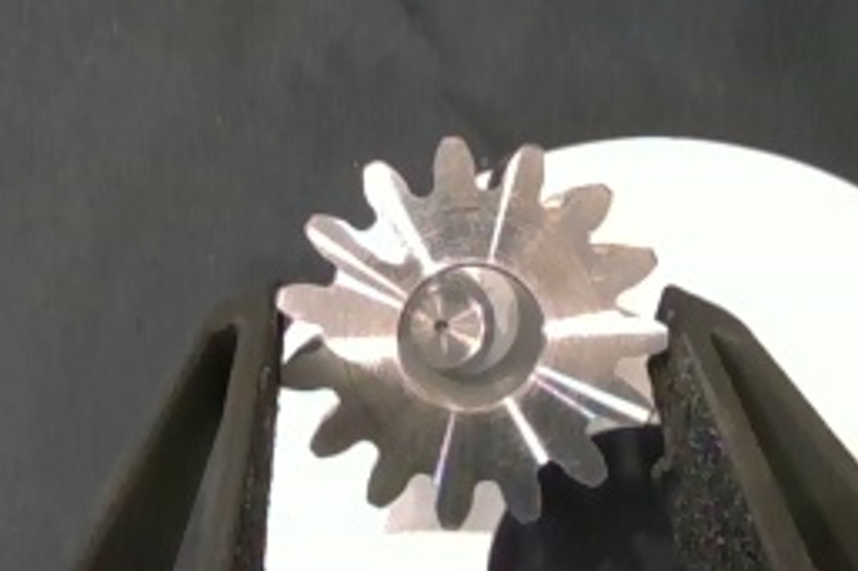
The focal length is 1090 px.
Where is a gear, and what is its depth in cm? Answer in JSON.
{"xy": [465, 318], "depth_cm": 11.1}
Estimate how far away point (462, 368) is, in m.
0.111
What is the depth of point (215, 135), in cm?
17.2
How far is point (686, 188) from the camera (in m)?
0.165
